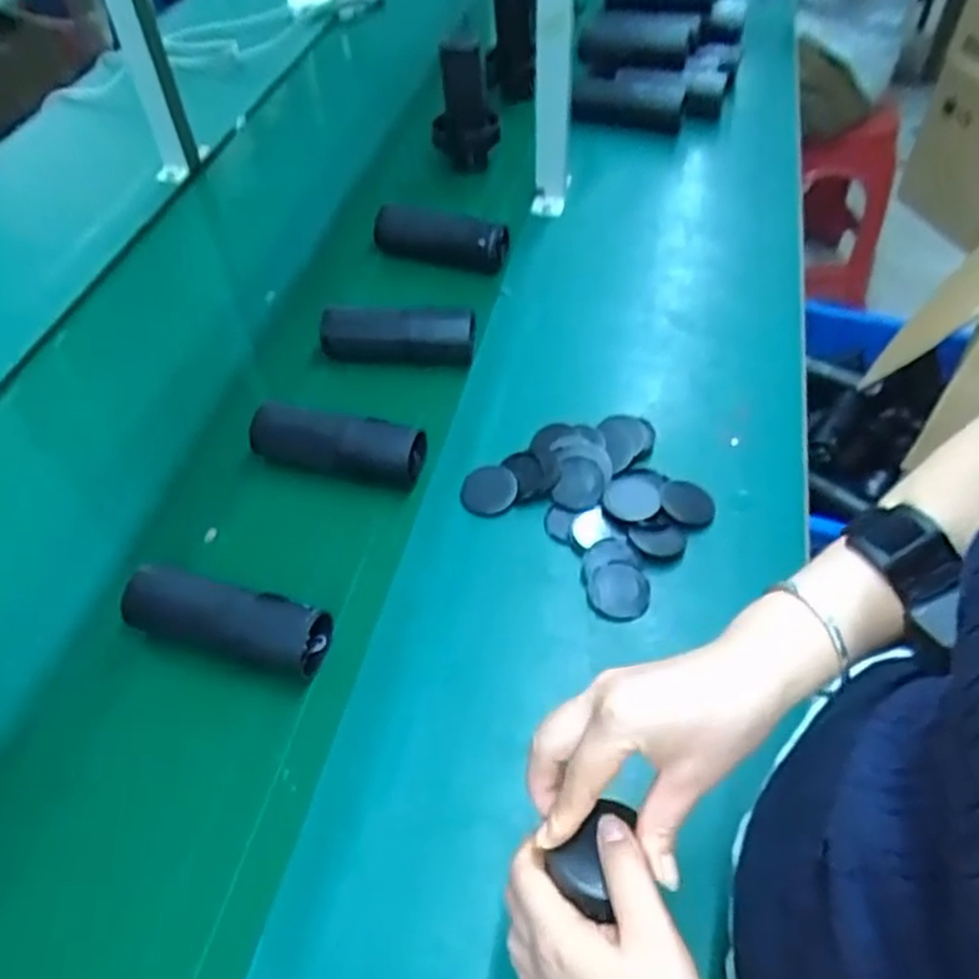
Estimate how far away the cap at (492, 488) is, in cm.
73.3
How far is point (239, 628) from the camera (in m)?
0.603
